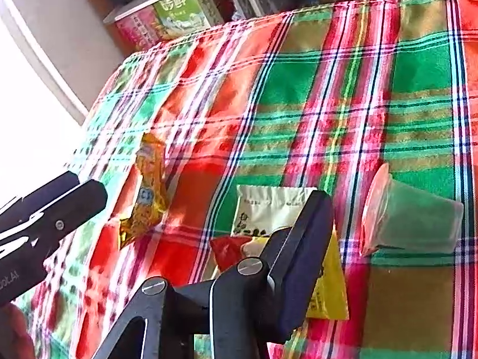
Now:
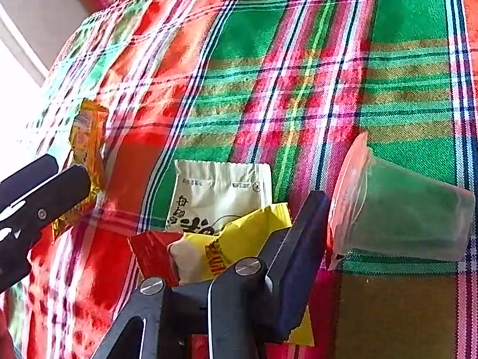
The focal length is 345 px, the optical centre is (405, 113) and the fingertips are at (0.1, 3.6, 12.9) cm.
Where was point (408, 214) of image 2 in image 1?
[420, 222]
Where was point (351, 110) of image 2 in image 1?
[376, 147]
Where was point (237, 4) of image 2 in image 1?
[278, 56]
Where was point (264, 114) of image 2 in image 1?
[308, 150]
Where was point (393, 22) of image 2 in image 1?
[408, 74]
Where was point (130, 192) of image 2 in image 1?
[192, 210]
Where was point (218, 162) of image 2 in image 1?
[274, 186]
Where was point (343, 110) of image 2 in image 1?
[370, 147]
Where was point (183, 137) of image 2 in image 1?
[240, 167]
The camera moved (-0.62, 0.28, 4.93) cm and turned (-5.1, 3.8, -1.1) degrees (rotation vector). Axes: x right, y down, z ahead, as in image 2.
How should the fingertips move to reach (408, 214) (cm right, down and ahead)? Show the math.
In image 1: (420, 222)
Lens distortion: too large to triangulate
Depth by eye: about 10.9 cm
Right of the camera = (x - centre x) * depth / focal length = (408 - 405) * 10.9 / 345 = 0.1 cm
Down from the camera = (y - centre y) * depth / focal length = (214 - 113) * 10.9 / 345 = 3.2 cm
Offset = (right, down, depth) - fingertips = (0.1, 3.2, 10.9) - (0.1, 3.6, 12.9) = (0.0, -0.4, -2.0) cm
Would closing now pinch that exact spot? yes
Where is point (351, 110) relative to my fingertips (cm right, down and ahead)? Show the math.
In image 1: (376, 147)
Lens distortion: small
With the camera's turn undone = (376, 147) rotated by (5.1, -3.8, 1.1) degrees = (353, 116)
Shift in y = 116 - 110 = 6 px, too small to triangulate
Depth by eye: about 15.9 cm
Right of the camera = (x - centre x) * depth / focal length = (351 - 405) * 15.9 / 345 = -2.5 cm
Down from the camera = (y - centre y) * depth / focal length = (110 - 113) * 15.9 / 345 = -0.1 cm
Offset = (right, down, depth) - fingertips = (-2.5, -0.1, 15.9) - (0.1, 3.6, 12.9) = (-2.6, -3.7, 3.0) cm
Would closing now pinch that exact spot? no
